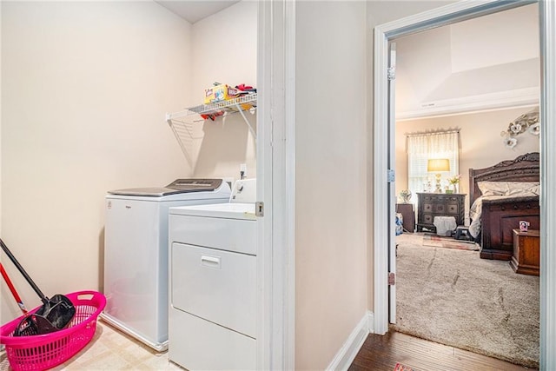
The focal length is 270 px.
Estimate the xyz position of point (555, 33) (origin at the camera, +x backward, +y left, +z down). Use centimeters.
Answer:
(-129, -133, -73)

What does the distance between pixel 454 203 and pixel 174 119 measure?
518 cm

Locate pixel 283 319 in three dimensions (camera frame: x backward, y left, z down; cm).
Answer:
(-100, -2, 50)

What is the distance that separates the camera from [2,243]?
1.62 meters

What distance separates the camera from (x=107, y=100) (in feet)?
7.13

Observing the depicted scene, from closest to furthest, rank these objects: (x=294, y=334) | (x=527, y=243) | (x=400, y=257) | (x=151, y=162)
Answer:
(x=294, y=334)
(x=151, y=162)
(x=527, y=243)
(x=400, y=257)

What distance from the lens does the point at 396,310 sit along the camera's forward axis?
208cm

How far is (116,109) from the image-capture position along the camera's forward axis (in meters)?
2.23

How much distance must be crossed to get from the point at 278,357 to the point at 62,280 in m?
1.80

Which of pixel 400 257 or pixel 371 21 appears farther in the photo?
pixel 400 257

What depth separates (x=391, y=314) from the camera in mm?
1886

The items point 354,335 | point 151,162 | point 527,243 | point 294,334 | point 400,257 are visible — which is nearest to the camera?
point 294,334

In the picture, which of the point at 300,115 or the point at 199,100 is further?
the point at 199,100

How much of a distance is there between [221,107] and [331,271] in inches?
63.1

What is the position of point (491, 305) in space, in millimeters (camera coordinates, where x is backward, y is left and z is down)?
(-2205, -1737, 976)

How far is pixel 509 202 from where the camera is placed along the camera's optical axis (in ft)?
10.9

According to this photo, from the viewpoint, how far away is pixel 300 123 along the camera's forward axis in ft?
3.55

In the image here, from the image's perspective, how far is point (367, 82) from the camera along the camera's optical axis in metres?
1.83

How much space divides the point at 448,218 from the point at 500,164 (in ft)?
4.17

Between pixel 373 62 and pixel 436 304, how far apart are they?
194cm

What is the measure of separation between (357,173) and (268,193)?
2.78ft

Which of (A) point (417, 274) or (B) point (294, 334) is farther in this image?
(A) point (417, 274)

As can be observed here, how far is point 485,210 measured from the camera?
11.6 feet
